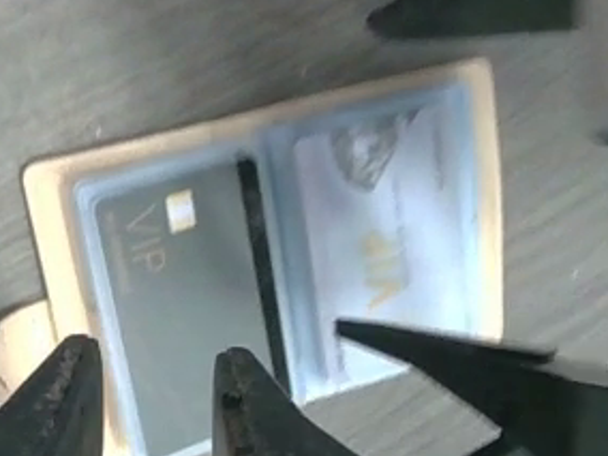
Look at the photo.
how far between the surface at x=373, y=422 and the holder seen at x=50, y=198
I need it in inches. Answer: Approximately 5.9 inches.
What's the camera's distance to the holder seen at x=50, y=198, in inches? Answer: About 10.3 inches from the camera.
Camera-wise, the surface at x=373, y=422 or the surface at x=172, y=202, which is closer? Answer: The surface at x=172, y=202 is nearer.
Which of the two, the surface at x=542, y=427 or the surface at x=502, y=208, is further from the camera? Answer: That would be the surface at x=502, y=208.
Tell me the distance from the camera to the surface at x=283, y=215. I need it in inches. Answer: It's roughly 11.8 inches from the lens.
How far from the camera would you say the surface at x=508, y=352 is, in inches? Answer: Around 8.8 inches.
Please report the distance between the lens and the surface at x=3, y=67. I need it in inches. Answer: I'd estimate 9.8 inches.
Judging from the image, how far is the surface at x=542, y=427 from the surface at x=502, y=208, in inches? Answer: They're about 5.7 inches apart.
